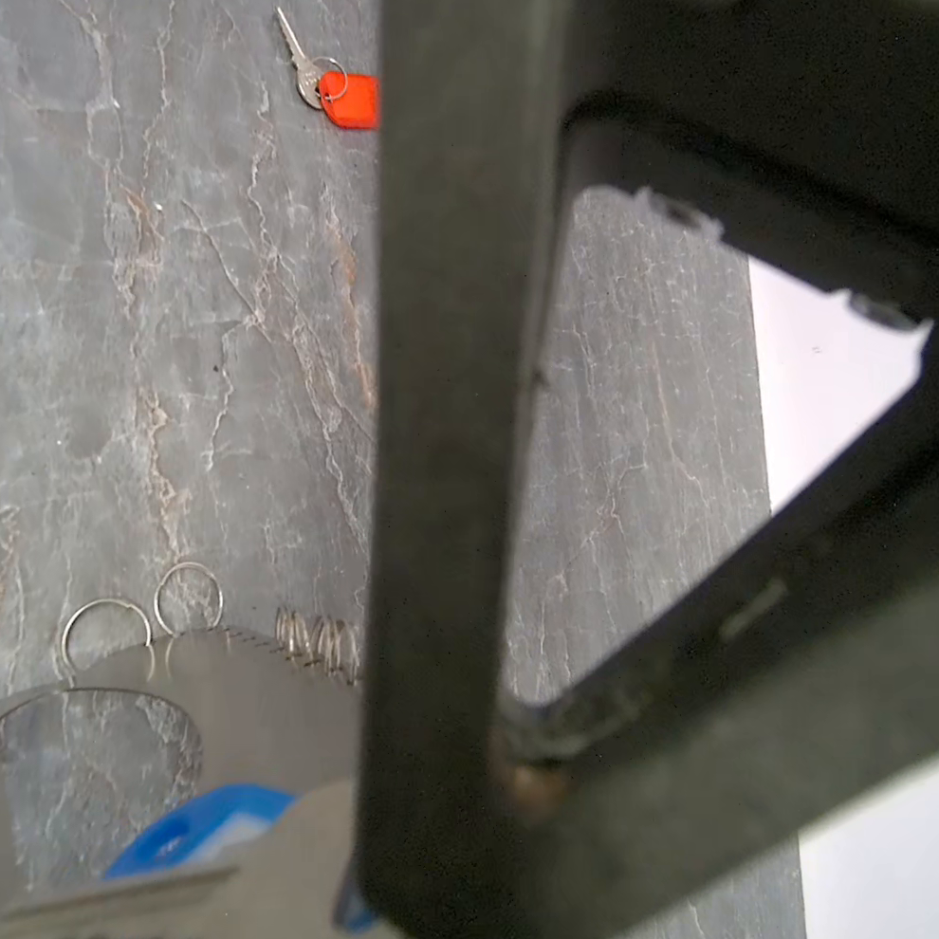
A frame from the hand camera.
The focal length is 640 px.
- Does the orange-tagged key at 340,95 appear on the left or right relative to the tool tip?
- left
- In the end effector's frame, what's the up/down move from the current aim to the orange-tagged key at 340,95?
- up: 0.093 m
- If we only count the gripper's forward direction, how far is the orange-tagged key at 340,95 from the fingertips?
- 0.257 m
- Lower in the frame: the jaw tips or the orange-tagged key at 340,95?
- the jaw tips
